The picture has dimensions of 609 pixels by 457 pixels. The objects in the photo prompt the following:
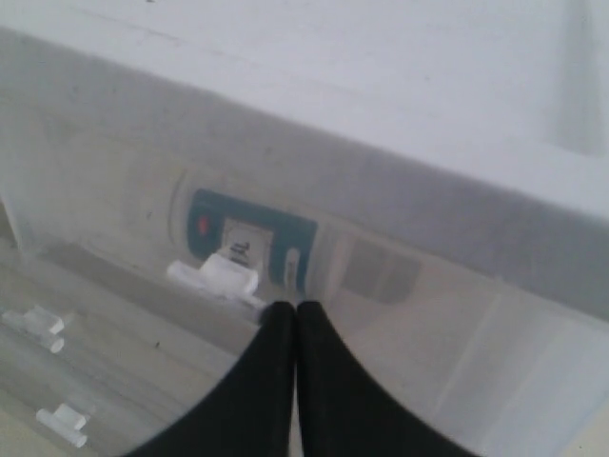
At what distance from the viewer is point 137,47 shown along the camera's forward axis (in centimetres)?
9.8

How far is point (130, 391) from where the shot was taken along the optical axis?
192mm

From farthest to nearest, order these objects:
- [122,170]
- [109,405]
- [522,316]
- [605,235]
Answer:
1. [109,405]
2. [122,170]
3. [522,316]
4. [605,235]

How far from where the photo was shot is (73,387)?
21.3 cm

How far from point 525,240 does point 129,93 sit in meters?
0.077

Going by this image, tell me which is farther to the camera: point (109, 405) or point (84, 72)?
point (109, 405)

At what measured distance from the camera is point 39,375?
0.735 feet

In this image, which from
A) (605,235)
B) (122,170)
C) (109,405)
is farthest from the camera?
(109,405)

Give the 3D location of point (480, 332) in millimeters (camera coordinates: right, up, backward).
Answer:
(37, -26, -100)

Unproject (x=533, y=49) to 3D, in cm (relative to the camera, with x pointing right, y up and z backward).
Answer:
(6.4, 4.4, -13.2)

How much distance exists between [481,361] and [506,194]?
53 mm

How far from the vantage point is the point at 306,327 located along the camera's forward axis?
3.93 inches

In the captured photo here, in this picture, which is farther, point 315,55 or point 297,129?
point 315,55

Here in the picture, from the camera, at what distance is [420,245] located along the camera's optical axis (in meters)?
0.077

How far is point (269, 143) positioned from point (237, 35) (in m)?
0.055

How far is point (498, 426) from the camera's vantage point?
4.49 inches

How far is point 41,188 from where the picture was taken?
0.493ft

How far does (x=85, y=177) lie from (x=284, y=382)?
0.301 ft

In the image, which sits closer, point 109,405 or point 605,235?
point 605,235

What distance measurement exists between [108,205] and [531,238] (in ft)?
0.380

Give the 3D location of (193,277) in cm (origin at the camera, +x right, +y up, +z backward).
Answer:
(-2.7, -1.7, -11.7)

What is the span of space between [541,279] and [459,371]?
0.048m

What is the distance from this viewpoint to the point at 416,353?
0.373 feet
